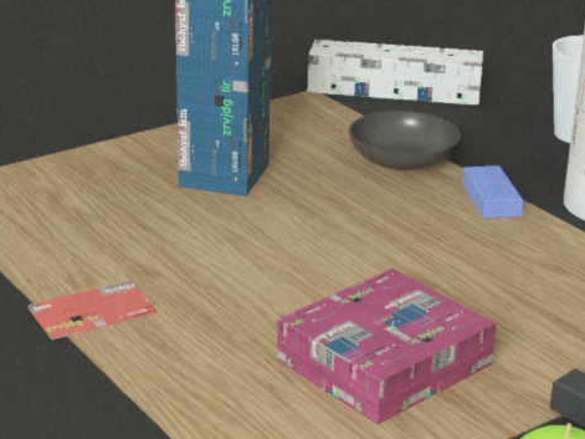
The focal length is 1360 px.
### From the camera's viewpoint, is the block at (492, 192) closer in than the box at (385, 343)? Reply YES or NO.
NO

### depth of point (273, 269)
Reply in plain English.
Looking through the camera, point (273, 269) is about 109.5 cm away.

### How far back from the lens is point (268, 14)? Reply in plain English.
In camera coordinates, point (268, 14) has a depth of 119.6 cm.

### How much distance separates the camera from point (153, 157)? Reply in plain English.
The scene depth at point (153, 157) is 128.3 cm.

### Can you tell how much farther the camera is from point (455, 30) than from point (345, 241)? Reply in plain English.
Relative to point (345, 241), point (455, 30) is further back by 49.2 cm.

